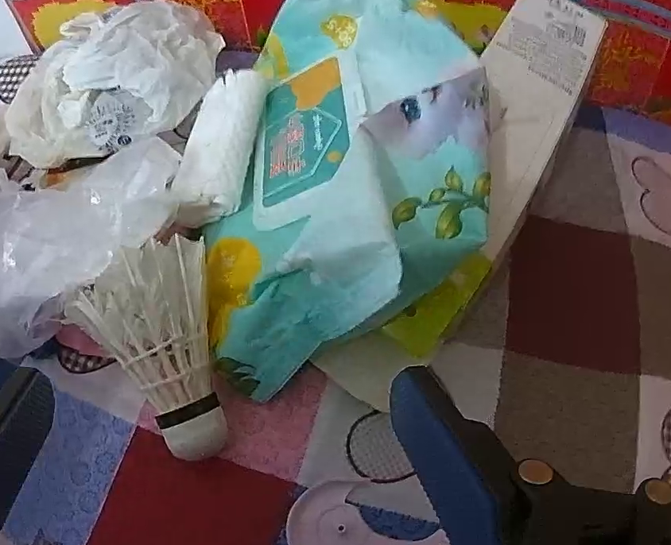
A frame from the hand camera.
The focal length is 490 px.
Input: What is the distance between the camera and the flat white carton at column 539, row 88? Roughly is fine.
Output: 206 mm
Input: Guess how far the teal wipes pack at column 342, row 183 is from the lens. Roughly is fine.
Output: 147 mm
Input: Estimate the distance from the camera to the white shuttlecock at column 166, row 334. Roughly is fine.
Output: 171 mm
